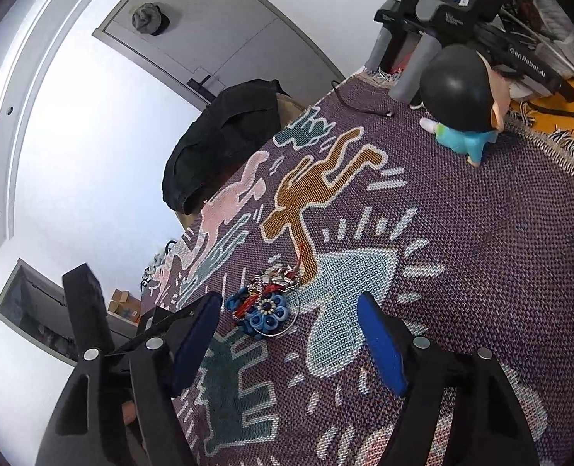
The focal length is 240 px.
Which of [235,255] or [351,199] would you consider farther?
[235,255]

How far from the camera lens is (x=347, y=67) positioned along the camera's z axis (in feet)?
4.083

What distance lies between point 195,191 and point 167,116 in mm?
1150

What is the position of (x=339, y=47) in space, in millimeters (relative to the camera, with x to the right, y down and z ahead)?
(308, -1082, 1049)

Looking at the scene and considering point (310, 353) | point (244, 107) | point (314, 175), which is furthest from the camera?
point (244, 107)

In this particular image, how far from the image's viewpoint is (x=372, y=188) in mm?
211

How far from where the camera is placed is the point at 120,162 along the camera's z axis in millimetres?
1437

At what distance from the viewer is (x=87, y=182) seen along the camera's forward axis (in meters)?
1.416

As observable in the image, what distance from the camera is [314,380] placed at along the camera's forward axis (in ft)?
0.495

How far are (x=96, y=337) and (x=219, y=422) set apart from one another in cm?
15.1

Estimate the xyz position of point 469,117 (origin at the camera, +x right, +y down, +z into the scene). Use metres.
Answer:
(0.112, -0.072, 0.101)

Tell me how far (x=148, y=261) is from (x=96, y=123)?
53.95 inches

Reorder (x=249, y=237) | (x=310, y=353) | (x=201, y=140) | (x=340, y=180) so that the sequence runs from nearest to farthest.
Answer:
(x=310, y=353) < (x=340, y=180) < (x=249, y=237) < (x=201, y=140)

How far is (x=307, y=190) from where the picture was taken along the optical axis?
283 mm

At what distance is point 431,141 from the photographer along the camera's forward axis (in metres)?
0.182

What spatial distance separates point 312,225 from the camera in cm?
24.8

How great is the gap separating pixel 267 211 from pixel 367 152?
0.157 metres

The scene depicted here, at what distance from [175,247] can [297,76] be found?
144.5 cm

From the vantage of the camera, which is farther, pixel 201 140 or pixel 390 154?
pixel 201 140

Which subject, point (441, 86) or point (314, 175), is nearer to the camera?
point (441, 86)

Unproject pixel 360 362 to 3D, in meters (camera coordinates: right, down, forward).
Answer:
(0.049, 0.085, 0.135)

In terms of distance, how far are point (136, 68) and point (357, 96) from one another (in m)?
1.627

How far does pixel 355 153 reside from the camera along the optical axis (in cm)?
25.7
